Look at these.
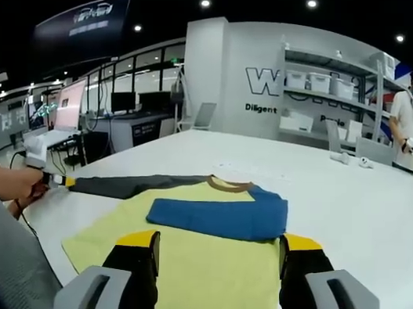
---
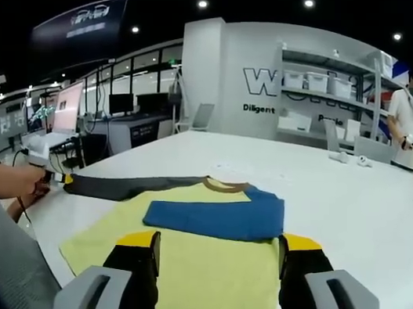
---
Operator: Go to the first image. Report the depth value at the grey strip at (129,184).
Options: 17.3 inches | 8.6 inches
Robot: 17.3 inches
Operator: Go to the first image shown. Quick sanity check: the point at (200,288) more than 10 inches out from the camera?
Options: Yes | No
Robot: No
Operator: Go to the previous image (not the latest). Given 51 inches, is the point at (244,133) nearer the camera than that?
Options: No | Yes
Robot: No
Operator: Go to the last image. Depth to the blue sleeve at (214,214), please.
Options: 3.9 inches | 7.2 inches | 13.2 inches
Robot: 13.2 inches
